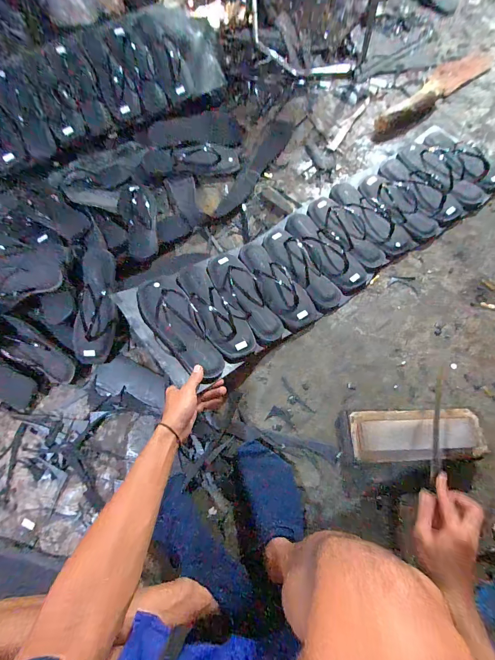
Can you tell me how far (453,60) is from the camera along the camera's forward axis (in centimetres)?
101.9

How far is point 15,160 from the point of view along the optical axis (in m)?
0.760

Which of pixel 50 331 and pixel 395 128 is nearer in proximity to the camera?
pixel 50 331

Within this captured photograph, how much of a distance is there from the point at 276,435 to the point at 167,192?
677 mm

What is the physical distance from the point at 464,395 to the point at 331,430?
292 millimetres

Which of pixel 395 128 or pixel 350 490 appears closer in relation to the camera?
pixel 350 490

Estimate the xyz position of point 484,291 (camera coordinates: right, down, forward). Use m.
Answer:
(0.573, -0.094, 0.704)

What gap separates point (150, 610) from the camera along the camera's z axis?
383mm

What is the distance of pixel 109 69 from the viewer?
808mm

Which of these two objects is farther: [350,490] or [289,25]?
[289,25]

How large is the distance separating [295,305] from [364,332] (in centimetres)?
17.0

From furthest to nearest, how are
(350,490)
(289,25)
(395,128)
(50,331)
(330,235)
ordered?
(289,25) > (395,128) > (330,235) > (50,331) > (350,490)

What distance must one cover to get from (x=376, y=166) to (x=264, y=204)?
354mm

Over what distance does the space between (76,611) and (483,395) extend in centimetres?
74.6

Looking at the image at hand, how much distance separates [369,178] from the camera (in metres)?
0.817

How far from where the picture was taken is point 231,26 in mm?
1001

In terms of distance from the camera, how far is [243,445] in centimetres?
57.5

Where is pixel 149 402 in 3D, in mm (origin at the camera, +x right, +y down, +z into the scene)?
(-200, 149, 595)

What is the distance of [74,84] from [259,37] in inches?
25.56

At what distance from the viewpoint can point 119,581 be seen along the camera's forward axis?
314 millimetres

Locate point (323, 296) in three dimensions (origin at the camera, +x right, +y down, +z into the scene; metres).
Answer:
(0.179, -0.078, 0.681)

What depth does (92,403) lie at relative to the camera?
0.624 m

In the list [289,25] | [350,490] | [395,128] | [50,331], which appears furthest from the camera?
[289,25]
